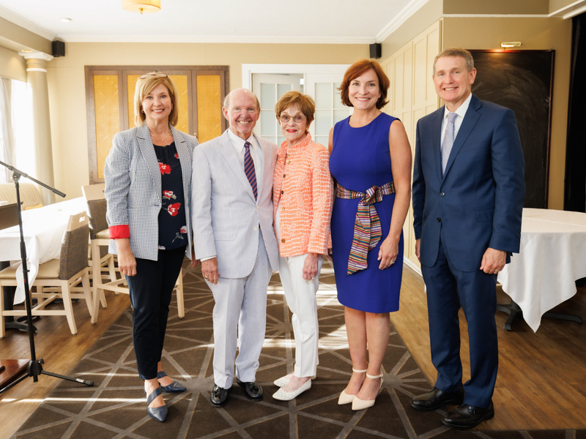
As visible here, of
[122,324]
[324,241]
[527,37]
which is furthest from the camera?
[527,37]

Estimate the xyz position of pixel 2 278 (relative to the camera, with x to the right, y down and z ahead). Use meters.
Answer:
(-2.08, 0.42, 3.25)

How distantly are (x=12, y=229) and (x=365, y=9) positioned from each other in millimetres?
4539

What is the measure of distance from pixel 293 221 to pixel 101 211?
252cm

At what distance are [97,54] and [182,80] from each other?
1.30 meters

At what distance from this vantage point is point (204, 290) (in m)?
4.53

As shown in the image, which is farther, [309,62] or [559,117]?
[309,62]

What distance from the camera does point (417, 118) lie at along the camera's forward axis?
5.16m

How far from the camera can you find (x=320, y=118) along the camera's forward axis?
7.27 m

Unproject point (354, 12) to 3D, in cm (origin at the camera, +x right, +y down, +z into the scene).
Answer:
(77, -259, 564)

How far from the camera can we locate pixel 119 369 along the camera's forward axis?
9.10 ft

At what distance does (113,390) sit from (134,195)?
1172 millimetres

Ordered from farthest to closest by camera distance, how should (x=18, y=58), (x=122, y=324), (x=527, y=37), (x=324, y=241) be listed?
(x=18, y=58), (x=527, y=37), (x=122, y=324), (x=324, y=241)

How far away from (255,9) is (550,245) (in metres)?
4.23

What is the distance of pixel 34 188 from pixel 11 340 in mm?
3277

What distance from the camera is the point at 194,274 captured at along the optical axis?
5.25m

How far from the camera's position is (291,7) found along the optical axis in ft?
17.8

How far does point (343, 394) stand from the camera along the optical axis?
7.71ft

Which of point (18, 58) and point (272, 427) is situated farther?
point (18, 58)

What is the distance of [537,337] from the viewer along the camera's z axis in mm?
3242

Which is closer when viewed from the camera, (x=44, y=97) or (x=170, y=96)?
(x=170, y=96)

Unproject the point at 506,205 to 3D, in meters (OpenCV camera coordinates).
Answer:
(0.91, -0.06, 1.92)

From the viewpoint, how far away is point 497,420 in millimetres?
2188
